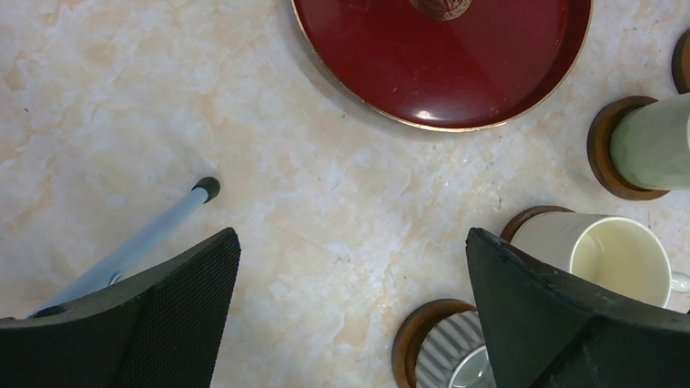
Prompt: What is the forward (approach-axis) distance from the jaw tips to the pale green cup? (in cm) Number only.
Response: 16.1

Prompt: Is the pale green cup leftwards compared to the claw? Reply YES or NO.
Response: NO

